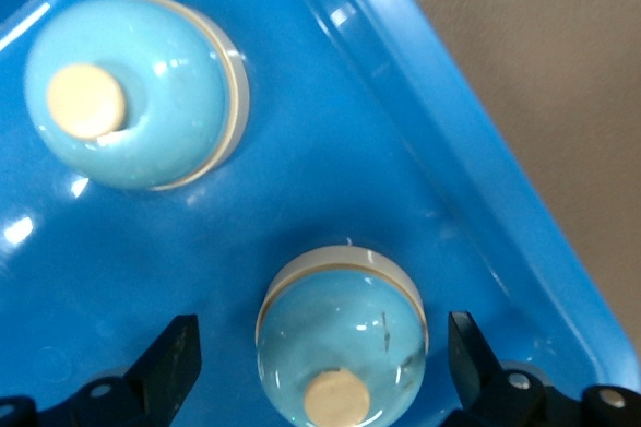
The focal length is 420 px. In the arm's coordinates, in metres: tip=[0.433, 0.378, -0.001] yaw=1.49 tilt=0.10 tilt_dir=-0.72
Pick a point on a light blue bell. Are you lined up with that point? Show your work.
Light blue bell: pixel (342, 334)
Spot straight below the gripper: (324, 320)
Offset right in the image: about 0.010 m
Offset up in the image: about 0.014 m (measured parallel to the ground, though from here the point appears below the landing spot)
Image right, in the arm's axes = (cos(yaw), sin(yaw)) = (cos(1.49), sin(1.49)) = (0.081, 0.997)
Image up, in the arm's axes = (-sin(yaw), cos(yaw)) = (-0.997, 0.081)
Move = offset right * image right + offset up * image up = 0.010 * (0.081, 0.997) + 0.014 * (-0.997, 0.081) = (-0.013, 0.011) m
New position = tip + move = (0.433, 0.378) + (-0.013, 0.011) = (0.420, 0.389) m
Distance to move = sqrt((-0.013)^2 + 0.011^2) = 0.017 m
Lined up (within 0.02 m)? 0.017 < 0.02, so yes
